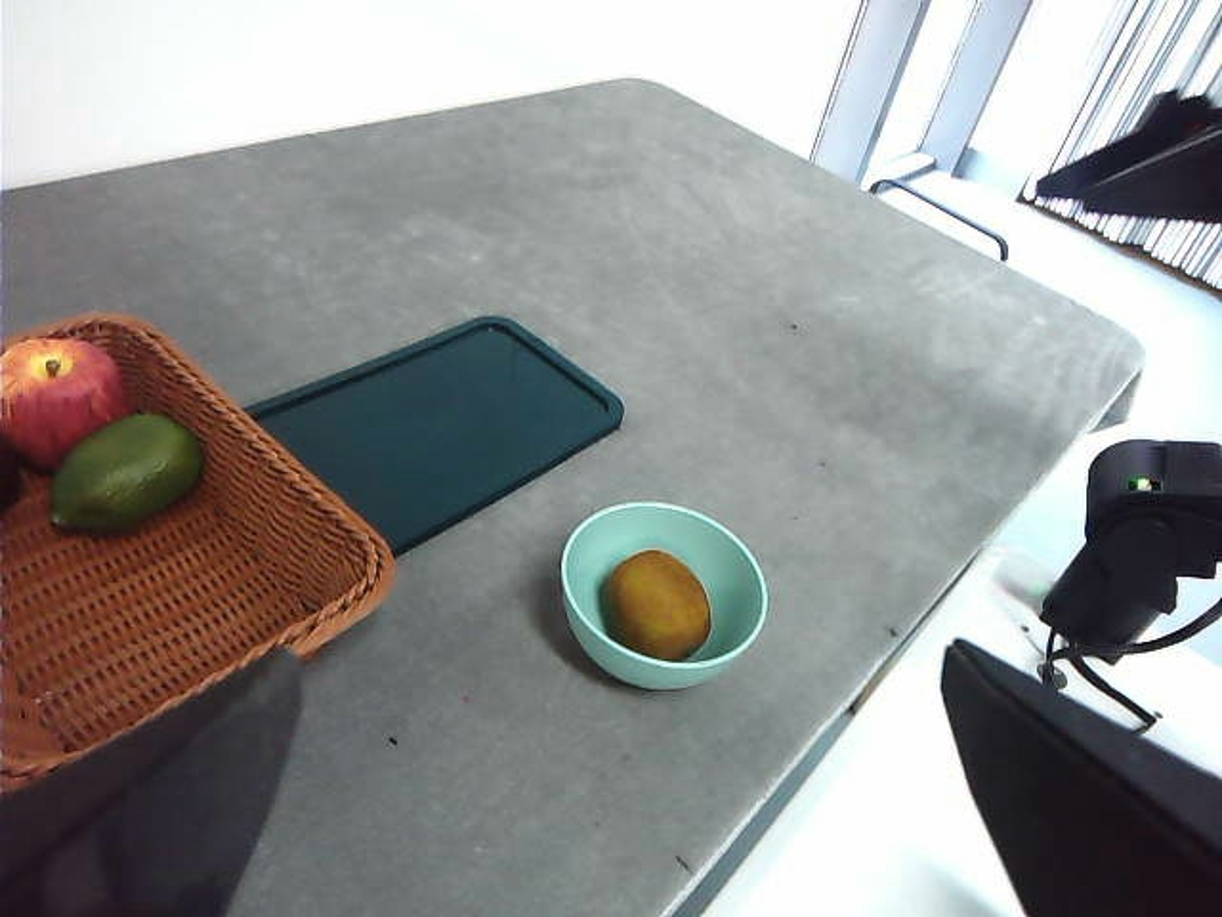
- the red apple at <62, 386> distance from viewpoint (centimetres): 48.0
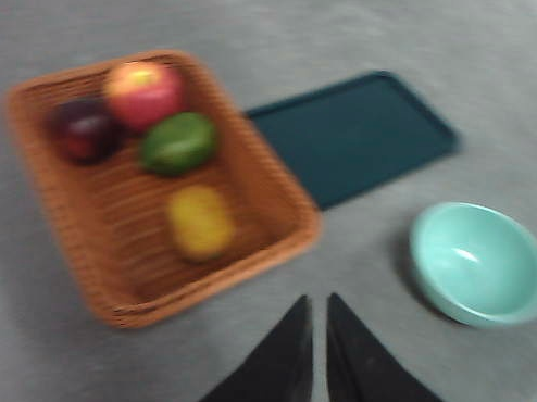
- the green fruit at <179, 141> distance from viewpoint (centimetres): 47.4
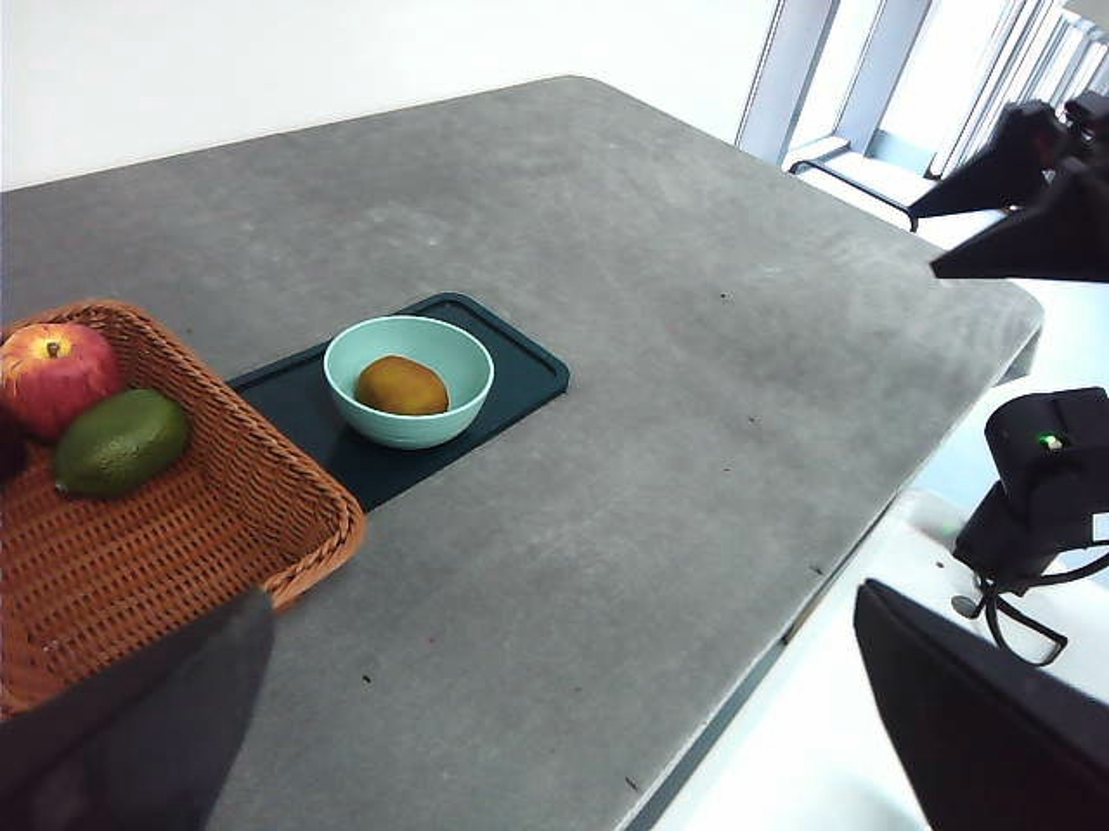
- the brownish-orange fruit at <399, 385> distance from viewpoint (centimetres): 56.7
